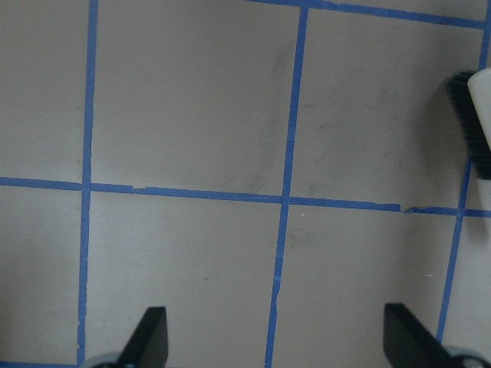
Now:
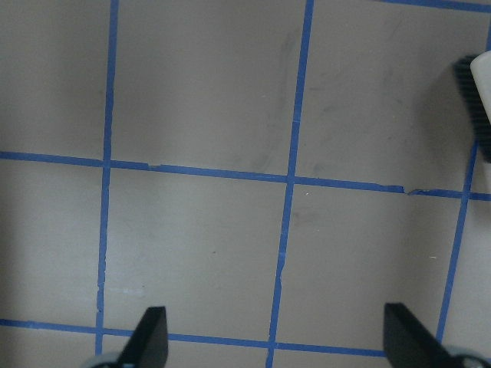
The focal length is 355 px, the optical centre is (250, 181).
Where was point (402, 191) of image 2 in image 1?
[398, 209]
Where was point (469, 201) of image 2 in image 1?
[464, 218]
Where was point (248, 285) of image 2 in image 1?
[241, 312]
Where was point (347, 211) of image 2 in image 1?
[344, 232]
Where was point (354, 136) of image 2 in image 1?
[350, 154]
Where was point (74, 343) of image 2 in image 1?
out of view
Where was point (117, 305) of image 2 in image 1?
[100, 339]
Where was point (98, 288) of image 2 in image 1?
[79, 322]
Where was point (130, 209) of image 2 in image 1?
[113, 236]
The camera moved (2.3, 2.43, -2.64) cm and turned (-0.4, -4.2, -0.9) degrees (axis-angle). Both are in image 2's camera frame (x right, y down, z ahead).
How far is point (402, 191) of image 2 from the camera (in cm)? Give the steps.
Match in image 1: (398, 209)
Lens distortion: small
With the camera's turn undone = (398, 209) rotated by (0.4, 4.2, 0.9) degrees = (429, 210)
Parallax in x = 429 - 402 = 27 px
Pixels from centre = 429 - 250 = 179 px
Depth = (focal length * move right - pixels from centre * move ahead) / parallax = (355 * 2.3 - 179 * (-2.64)) / 27 = (816.5 - (-472.56)) / 27 = 1289.06 / 27 = 47.7 cm
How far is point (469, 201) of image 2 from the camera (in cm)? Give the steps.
Match in image 1: (464, 218)
Lens distortion: small
With the camera's turn undone = (464, 218) rotated by (0.4, 4.2, 0.9) degrees = (500, 221)
Parallax in x = 500 - 469 = 31 px
Pixels from centre = 500 - 250 = 250 px
Depth = (focal length * move right - pixels from centre * move ahead) / parallax = (355 * 2.3 - 250 * (-2.64)) / 31 = (816.5 - (-660)) / 31 = 1476.5 / 31 = 47.6 cm
